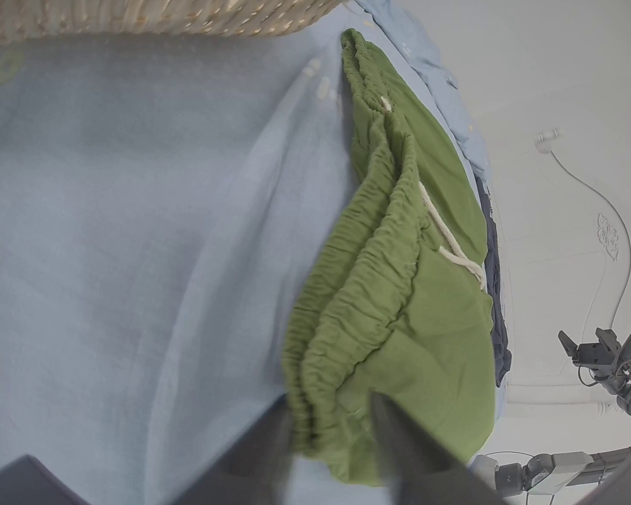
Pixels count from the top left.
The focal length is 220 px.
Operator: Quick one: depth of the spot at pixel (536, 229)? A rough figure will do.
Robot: 76 cm.
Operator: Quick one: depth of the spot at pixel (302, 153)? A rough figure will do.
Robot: 12 cm.
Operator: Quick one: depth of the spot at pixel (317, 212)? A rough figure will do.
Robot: 12 cm.
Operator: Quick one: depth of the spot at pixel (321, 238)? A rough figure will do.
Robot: 12 cm.
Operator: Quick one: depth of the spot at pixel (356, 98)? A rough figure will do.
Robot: 16 cm.
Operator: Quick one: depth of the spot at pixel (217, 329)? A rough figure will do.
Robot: 7 cm.
